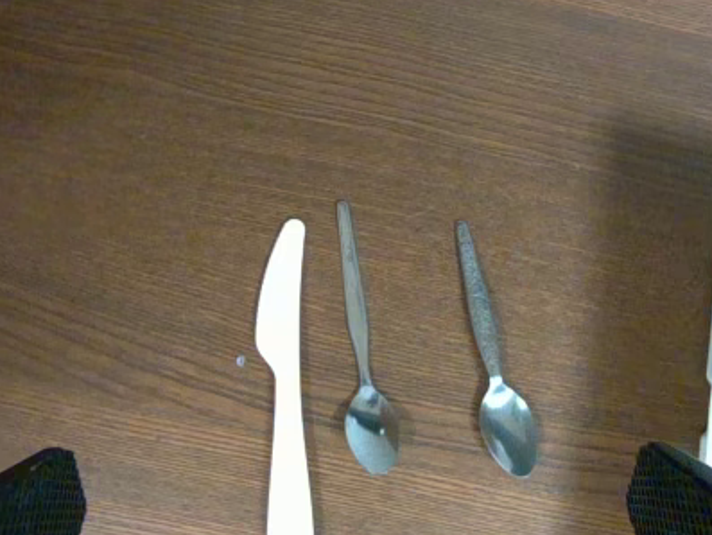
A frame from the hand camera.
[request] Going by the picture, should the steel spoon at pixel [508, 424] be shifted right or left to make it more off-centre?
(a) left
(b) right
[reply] (b)
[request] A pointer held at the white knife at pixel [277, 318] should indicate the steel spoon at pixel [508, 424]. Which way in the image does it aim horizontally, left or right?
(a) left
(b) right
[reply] (b)
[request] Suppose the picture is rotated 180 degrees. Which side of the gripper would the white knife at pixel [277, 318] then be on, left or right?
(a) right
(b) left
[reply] (a)
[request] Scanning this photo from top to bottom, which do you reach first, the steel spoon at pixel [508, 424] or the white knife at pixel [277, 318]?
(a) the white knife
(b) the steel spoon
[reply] (a)
